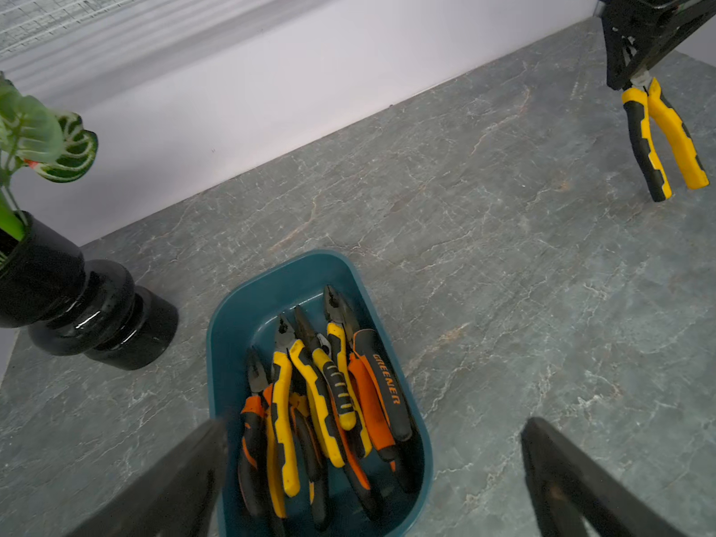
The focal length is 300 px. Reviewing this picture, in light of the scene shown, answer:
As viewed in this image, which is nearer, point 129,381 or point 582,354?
point 582,354

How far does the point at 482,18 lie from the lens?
524 mm

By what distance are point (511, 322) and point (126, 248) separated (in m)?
0.60

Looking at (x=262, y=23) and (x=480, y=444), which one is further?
(x=262, y=23)

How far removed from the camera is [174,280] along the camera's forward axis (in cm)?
45.8

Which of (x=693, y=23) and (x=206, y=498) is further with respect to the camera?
(x=693, y=23)

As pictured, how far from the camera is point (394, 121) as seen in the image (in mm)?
528

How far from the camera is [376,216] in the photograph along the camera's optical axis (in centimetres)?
42.6

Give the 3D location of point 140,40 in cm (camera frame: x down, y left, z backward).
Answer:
(-28.6, 29.0, -41.0)

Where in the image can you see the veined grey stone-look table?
[539,279]

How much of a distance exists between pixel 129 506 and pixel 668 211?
490 millimetres

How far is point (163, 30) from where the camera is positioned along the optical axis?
410 mm

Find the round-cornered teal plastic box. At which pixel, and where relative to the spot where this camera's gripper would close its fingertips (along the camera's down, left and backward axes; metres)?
(232, 326), offset (0.010, 0.141, -0.242)

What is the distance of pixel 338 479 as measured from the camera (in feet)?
0.90

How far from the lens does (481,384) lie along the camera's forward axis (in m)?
0.29

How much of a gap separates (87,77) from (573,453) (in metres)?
0.62

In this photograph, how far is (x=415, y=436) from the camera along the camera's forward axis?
0.23 m

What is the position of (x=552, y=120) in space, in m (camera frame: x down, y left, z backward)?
(-0.207, -0.293, -0.439)

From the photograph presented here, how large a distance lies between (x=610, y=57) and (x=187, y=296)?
0.56m
